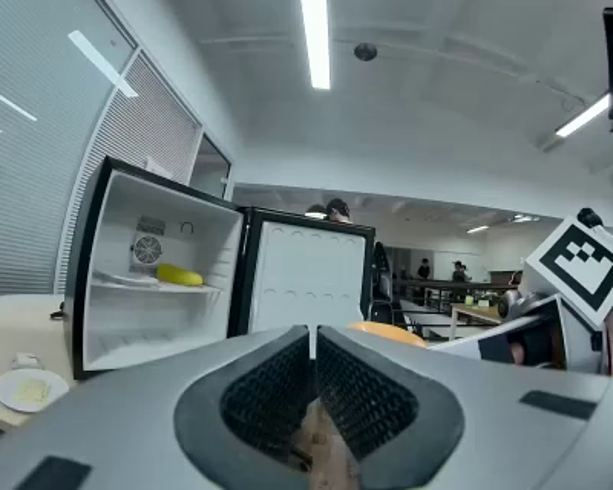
**the camera and the spot at (348, 83) more than 20 feet apart?**
No.

**the camera and the spot at (120, 212) more than 3 feet apart?**
No.

**the camera and the spot at (373, 346) more than 0.13 feet apart?**
Yes.

